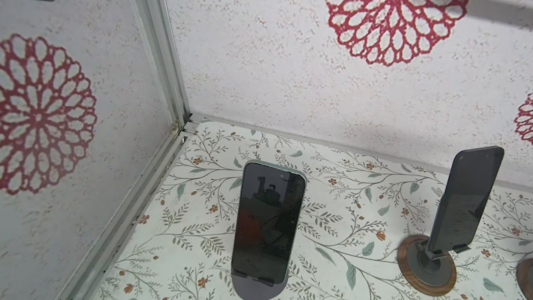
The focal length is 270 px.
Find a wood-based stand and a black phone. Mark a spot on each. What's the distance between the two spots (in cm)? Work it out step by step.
Wood-based stand: pixel (431, 276), depth ≈ 41.5 cm
Black phone: pixel (477, 163), depth ≈ 32.4 cm
Difference in the image plane ≈ 16.3 cm
Depth difference = 41.5 − 32.4 = 9.1 cm
Distance = √(difference in the image plane² + depth difference²) = √(16.3² + 9.1²) = 18.7 cm
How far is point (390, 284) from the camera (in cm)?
41.1
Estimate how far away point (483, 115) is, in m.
0.511
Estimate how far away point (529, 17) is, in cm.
39.1
